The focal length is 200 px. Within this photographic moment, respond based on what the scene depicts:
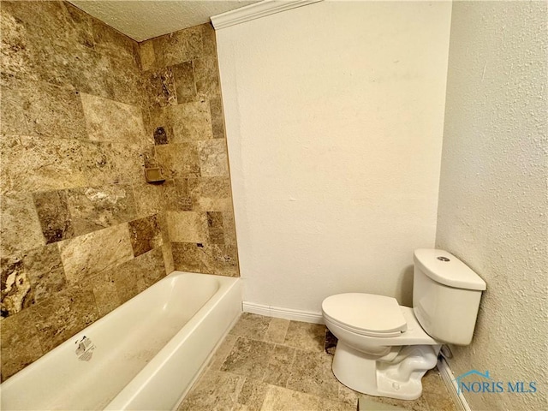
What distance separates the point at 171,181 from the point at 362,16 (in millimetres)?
1705

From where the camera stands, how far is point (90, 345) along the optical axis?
116 centimetres

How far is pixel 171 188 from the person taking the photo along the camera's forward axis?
5.44ft

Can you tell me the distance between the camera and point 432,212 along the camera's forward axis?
1.19 m

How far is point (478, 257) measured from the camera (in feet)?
2.84

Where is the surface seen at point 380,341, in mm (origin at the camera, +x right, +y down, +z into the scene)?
(514, 654, 949)

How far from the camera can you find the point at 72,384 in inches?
41.8

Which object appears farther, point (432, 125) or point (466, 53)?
point (432, 125)

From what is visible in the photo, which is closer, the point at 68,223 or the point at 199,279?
the point at 68,223

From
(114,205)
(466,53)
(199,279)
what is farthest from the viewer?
(199,279)

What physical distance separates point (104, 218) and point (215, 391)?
1.23 m

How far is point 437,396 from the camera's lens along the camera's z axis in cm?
101

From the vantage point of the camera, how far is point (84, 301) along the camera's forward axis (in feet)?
3.88

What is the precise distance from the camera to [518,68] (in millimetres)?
683

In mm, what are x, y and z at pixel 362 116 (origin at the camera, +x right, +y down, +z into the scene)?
(541, -546, 1202)

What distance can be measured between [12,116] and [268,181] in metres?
1.31

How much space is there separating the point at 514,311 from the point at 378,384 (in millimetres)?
742

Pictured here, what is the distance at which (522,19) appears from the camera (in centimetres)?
67

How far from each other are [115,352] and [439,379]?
1.94 m

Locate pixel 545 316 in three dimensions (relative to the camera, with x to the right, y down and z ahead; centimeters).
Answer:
(80, 33, 58)

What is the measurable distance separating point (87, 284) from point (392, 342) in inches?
68.3

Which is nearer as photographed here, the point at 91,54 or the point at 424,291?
the point at 424,291

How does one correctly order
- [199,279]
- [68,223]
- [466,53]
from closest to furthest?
[466,53] → [68,223] → [199,279]
